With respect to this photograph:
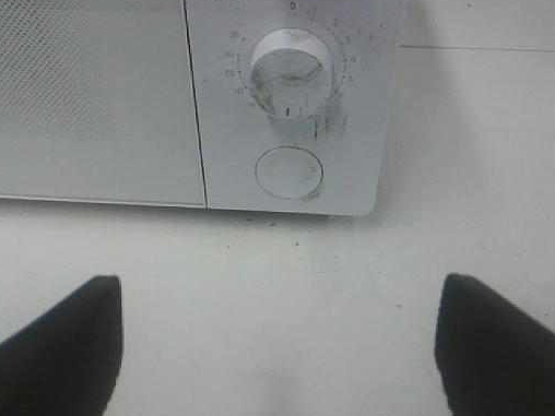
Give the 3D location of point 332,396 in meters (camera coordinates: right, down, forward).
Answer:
(0.024, 0.082, 0.245)

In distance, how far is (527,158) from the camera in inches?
14.63

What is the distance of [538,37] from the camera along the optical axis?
51.0 cm

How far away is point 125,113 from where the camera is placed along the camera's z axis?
0.883 feet

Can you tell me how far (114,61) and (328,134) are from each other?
107 mm

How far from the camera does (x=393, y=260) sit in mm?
303

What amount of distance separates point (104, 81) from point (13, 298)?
0.402ft

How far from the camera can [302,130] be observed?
26.6 centimetres

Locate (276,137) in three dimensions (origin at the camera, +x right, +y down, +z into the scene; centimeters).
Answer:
(0.0, -3.6, 27.1)

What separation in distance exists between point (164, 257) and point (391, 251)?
12.7 cm

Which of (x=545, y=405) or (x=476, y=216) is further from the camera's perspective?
(x=476, y=216)

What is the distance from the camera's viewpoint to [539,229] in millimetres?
320

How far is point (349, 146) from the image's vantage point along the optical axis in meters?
0.272

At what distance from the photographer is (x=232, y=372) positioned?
25.5 centimetres

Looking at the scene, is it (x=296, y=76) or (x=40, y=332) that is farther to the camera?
(x=296, y=76)

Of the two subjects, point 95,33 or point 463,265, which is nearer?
point 95,33

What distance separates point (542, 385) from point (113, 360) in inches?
3.10

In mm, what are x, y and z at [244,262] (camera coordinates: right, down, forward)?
(-18, 30, 303)

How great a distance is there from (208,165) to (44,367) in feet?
0.683

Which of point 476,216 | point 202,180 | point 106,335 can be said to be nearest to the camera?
point 106,335

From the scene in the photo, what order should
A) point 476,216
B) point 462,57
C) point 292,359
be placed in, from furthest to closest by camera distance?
1. point 462,57
2. point 476,216
3. point 292,359

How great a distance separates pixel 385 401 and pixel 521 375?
6.52 inches

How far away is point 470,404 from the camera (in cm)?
10.7
